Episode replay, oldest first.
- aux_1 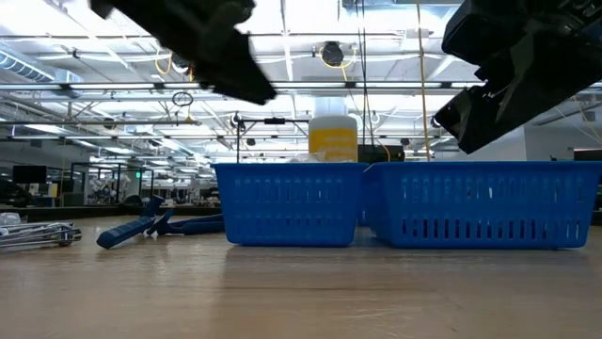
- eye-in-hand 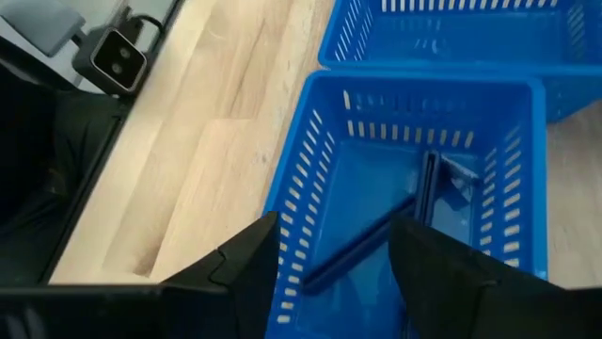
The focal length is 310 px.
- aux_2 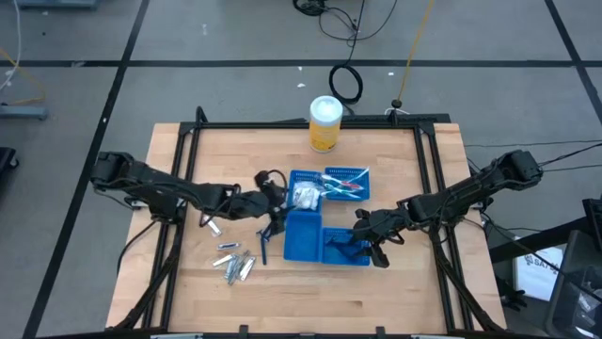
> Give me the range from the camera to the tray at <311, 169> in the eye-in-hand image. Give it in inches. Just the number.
6.6
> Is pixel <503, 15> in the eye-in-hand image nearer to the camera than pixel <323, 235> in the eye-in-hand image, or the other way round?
pixel <323, 235> in the eye-in-hand image
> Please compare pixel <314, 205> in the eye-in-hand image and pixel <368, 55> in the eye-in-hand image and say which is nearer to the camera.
pixel <314, 205> in the eye-in-hand image
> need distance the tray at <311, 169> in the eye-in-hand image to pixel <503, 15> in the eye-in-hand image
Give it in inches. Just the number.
7.2
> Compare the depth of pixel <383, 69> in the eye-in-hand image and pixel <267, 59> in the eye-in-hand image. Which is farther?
pixel <267, 59> in the eye-in-hand image
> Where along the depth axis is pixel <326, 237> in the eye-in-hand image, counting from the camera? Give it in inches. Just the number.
7.1
